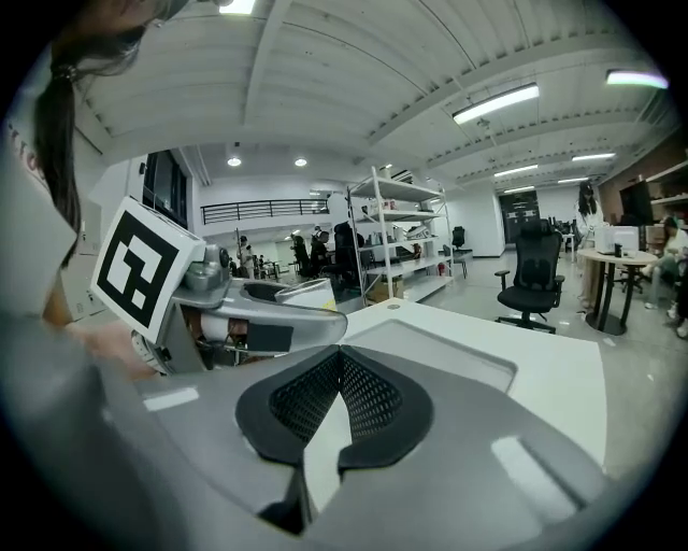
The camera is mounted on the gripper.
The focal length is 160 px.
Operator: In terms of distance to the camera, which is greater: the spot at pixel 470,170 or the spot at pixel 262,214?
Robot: The spot at pixel 262,214.
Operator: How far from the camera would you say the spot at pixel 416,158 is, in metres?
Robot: 2.94 m.
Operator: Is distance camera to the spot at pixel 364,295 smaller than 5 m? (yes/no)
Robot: Yes.
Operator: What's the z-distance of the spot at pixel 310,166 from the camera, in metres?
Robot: 6.24 m.
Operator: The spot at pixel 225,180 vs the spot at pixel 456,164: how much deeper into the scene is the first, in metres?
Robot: 2.26 m.
